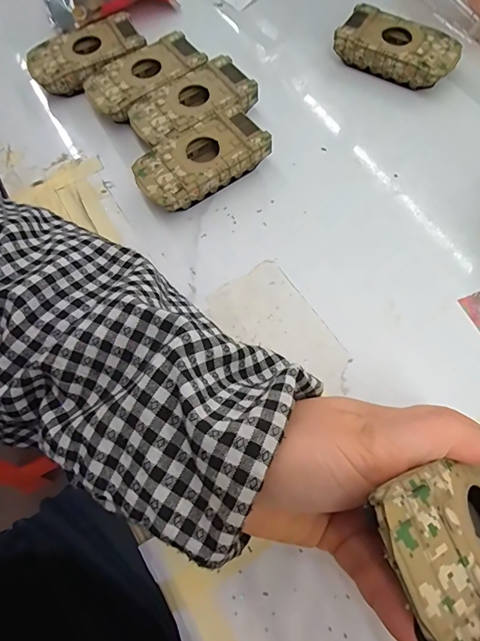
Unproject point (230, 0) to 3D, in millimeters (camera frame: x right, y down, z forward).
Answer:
(-9, -314, 397)

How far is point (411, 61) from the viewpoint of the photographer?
0.321 m

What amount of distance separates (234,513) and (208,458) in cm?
2.1

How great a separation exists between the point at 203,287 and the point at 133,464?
14.6 cm

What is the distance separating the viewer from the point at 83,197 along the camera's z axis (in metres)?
0.308

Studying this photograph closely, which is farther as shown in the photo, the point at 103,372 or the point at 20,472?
the point at 20,472

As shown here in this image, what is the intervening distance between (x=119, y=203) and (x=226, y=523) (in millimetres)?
245

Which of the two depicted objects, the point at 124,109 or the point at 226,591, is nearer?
the point at 226,591

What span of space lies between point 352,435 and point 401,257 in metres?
0.167

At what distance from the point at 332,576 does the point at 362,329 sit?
0.140 meters

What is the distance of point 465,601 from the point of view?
0.392 ft

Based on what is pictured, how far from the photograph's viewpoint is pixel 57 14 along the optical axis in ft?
1.269

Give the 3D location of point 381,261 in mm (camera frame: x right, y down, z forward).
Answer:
(97, -41, 277)

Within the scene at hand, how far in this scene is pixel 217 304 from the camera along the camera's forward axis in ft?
0.890

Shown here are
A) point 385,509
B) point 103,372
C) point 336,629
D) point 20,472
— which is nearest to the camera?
point 385,509

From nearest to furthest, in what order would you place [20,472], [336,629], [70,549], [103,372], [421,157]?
[103,372]
[336,629]
[421,157]
[70,549]
[20,472]

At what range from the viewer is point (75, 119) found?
34.2 cm

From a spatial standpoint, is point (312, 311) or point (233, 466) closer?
point (233, 466)

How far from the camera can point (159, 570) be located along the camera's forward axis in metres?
0.215

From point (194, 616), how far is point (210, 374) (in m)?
0.131

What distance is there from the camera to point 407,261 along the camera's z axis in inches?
10.88

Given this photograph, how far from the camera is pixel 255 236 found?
11.41 inches

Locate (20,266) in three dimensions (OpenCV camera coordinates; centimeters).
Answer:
(-11.6, -2.8, 21.4)
